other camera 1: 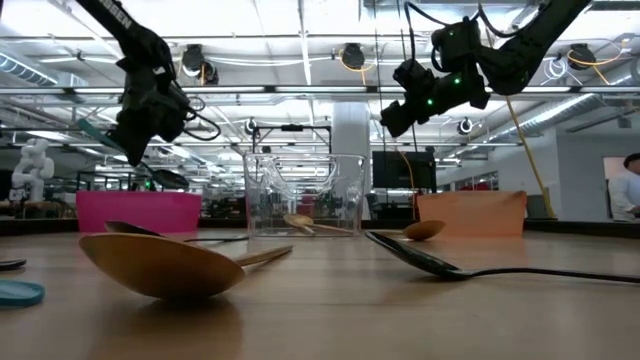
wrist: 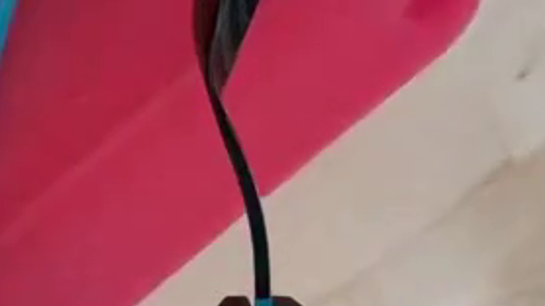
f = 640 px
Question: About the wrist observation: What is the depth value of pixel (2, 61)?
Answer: 18 cm.

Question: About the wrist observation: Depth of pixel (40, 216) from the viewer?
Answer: 20 cm.

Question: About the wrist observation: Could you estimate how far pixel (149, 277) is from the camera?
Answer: 16 cm.

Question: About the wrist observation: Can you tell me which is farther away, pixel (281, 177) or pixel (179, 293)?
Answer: Pixel (179, 293).

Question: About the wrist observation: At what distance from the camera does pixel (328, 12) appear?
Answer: 19 cm.

